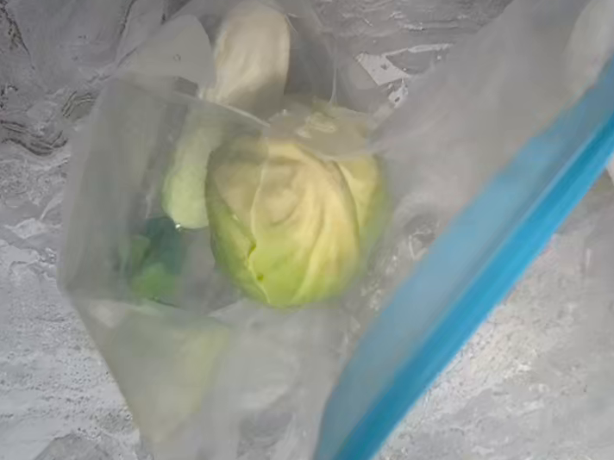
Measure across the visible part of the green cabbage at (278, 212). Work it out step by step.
True size ≈ 8.7 cm
Endpoints: (211, 238), (381, 173)
Size in the image = √((381 − 211)² + (238 − 173)²) = 182 px
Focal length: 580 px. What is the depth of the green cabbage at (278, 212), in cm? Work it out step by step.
Depth = focal length × true size / size in the image = 580 × 8.7 / 182 = 27.7 cm
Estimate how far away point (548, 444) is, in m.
0.31
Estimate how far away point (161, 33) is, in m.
0.38
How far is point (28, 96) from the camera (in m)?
0.40
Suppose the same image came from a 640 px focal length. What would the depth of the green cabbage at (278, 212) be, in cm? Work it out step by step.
Depth = focal length × true size / size in the image = 640 × 8.7 / 182 = 30.6 cm
